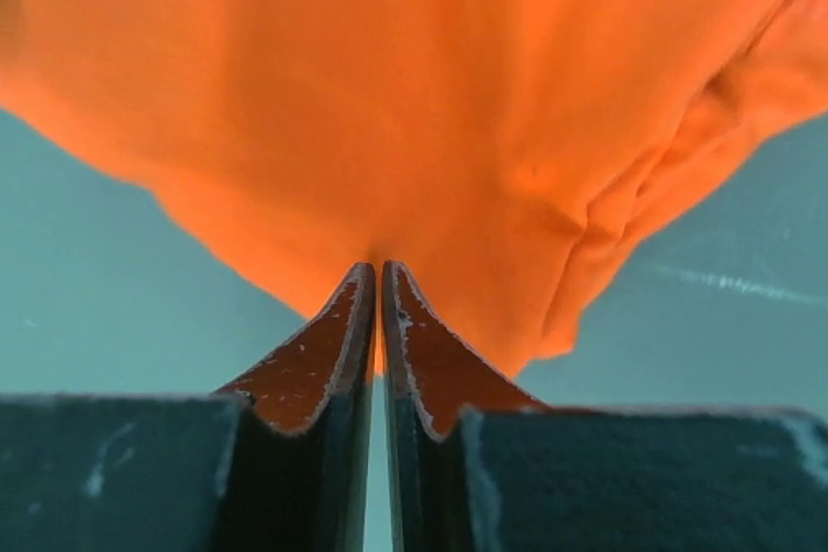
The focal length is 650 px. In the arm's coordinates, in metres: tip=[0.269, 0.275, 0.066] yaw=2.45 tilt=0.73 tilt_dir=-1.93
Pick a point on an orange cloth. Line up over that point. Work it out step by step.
Orange cloth: at (462, 33)
Going straight down, the gripper lands at: (396, 255)
Offset right in the picture ≈ 0.015 m
Offset up in the picture ≈ 0.055 m
Picture right, in the arm's axes = (cos(yaw), sin(yaw)) = (cos(2.45), sin(2.45)) = (-0.770, 0.638)
Picture up, in the arm's axes = (-sin(yaw), cos(yaw)) = (-0.638, -0.770)
Move = offset right × picture right + offset up × picture up = 0.015 × (-0.770, 0.638) + 0.055 × (-0.638, -0.770) = (-0.047, -0.033) m
Goal = tip + move = (0.269, 0.275) + (-0.047, -0.033) = (0.222, 0.242) m
Distance to move = √((-0.047)² + (-0.033)²) = 0.057 m
Lined up already (within 0.02 m)? 0.057 ≥ 0.02, so no
